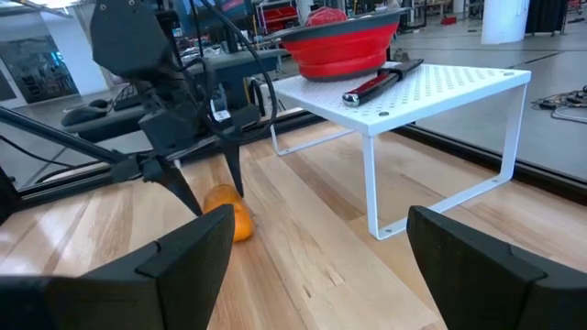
distance the spot at pixel (292, 167) and the spot at pixel (520, 265)
In inches, please. A rough figure will do. Answer in JSON. Answer: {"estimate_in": 18}
the spot at pixel (480, 128) or the spot at pixel (313, 60) nearer to camera
Answer in JSON. Answer: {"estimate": "spot at pixel (313, 60)"}
Say the depth of the spot at pixel (313, 167). In inches, please. A rough figure will do. Answer in JSON. Answer: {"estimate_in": 20}
Find the distance between the spot at pixel (18, 184) and the camera. In inches, please. A rough figure will do. Answer in JSON. Answer: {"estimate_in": 23}
